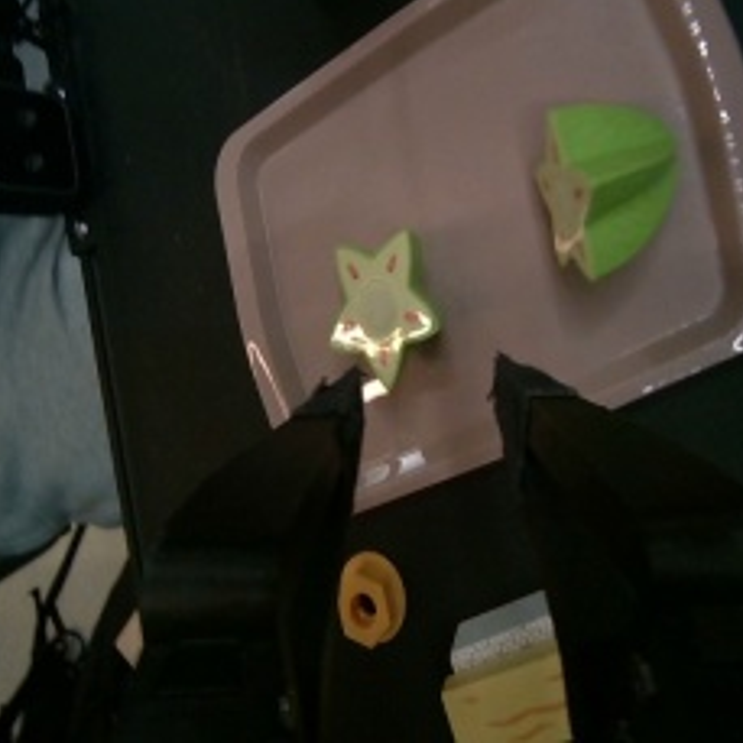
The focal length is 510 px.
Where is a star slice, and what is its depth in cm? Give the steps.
Location: (384, 300)
Opposite edges: (334, 329), (428, 302)
Size in pixels = √((428 - 334)² + (329 - 302)²) = 98 px
Real size ≈ 4.2 cm
Depth = focal length × real size / size in pixels = 510 × 4.2 / 98 = 21.9 cm
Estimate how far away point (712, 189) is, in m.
0.204
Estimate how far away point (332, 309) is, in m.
0.254
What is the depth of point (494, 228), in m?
0.229
